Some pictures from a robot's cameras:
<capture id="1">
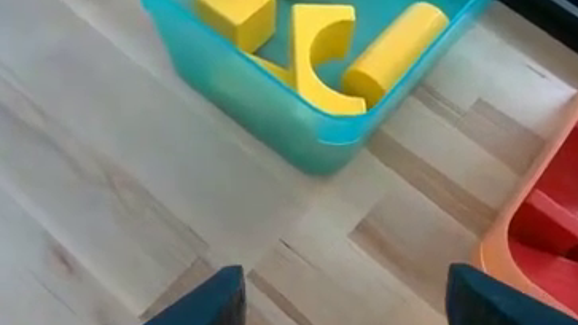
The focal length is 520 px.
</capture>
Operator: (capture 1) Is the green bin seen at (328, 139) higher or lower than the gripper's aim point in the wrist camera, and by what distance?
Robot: 5 millimetres up
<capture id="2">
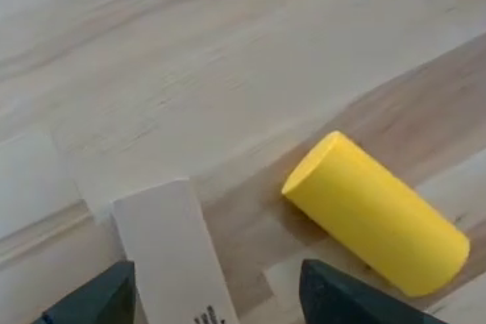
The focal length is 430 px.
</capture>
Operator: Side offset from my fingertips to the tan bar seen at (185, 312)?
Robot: 10 millimetres to the left
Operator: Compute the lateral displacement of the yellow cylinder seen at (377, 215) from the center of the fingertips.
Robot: 54 millimetres to the right
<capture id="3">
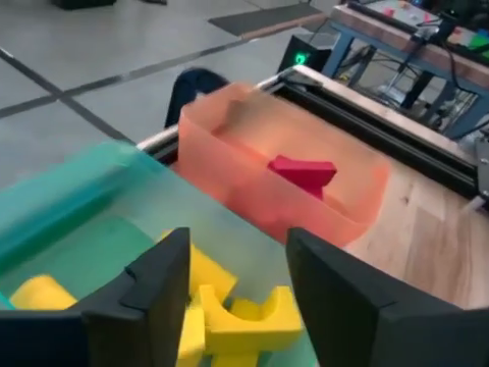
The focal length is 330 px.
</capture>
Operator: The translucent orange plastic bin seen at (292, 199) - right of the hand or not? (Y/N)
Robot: Y
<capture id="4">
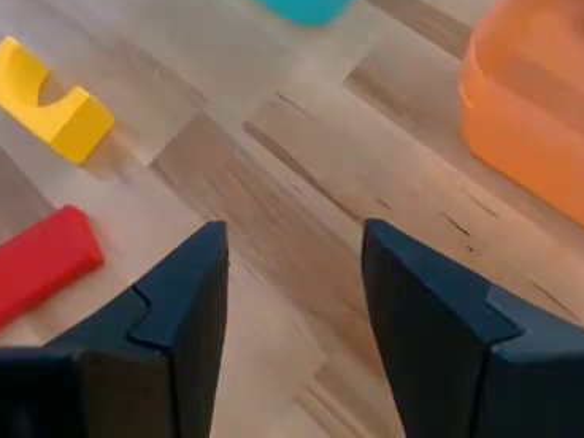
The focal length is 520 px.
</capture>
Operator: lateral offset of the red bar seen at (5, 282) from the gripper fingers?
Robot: 120 millimetres to the left
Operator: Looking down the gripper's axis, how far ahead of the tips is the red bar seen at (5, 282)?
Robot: ~96 millimetres
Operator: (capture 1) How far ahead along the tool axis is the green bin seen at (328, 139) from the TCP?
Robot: ~109 millimetres
